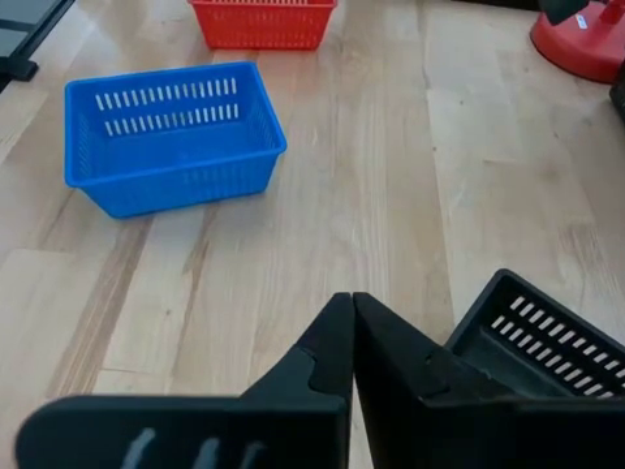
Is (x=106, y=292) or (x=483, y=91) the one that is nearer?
(x=106, y=292)

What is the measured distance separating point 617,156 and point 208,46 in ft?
1.440

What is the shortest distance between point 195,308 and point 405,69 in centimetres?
35.1

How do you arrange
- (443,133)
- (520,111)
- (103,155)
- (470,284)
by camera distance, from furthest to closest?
(520,111), (443,133), (103,155), (470,284)

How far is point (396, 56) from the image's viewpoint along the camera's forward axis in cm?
48.8

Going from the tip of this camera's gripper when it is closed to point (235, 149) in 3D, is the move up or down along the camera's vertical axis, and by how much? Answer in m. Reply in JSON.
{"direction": "up", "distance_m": 0.095}

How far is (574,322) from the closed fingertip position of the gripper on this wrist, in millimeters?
205

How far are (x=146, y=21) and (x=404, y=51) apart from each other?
300 mm

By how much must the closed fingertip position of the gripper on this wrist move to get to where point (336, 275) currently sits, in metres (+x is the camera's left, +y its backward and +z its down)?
(-0.008, -0.206, 0.011)

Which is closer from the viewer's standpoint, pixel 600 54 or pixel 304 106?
pixel 304 106

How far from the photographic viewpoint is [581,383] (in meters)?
0.270

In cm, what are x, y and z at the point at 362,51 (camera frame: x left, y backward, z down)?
(-5.7, -48.8, -21.0)

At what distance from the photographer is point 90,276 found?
0.296 meters

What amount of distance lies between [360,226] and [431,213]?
0.065 m

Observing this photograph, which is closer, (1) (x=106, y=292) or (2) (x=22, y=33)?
(1) (x=106, y=292)

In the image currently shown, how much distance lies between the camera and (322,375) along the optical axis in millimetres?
62

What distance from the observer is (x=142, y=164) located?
357 mm

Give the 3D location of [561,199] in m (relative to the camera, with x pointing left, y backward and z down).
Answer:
(-0.225, -0.382, -0.031)

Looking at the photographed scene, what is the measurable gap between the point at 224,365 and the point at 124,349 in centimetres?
6.5

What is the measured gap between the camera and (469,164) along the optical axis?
397 millimetres

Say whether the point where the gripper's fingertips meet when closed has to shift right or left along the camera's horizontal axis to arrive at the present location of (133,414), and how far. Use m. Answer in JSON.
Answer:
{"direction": "left", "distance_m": 0.025}

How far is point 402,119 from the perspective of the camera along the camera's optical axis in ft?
1.395

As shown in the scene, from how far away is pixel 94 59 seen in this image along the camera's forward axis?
0.435m

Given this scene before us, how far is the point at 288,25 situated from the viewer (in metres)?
0.443

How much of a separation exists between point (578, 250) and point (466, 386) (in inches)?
13.86

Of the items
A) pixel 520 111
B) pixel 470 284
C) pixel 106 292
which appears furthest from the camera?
pixel 520 111

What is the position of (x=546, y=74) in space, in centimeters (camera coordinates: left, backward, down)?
(-27.3, -49.4, -18.6)
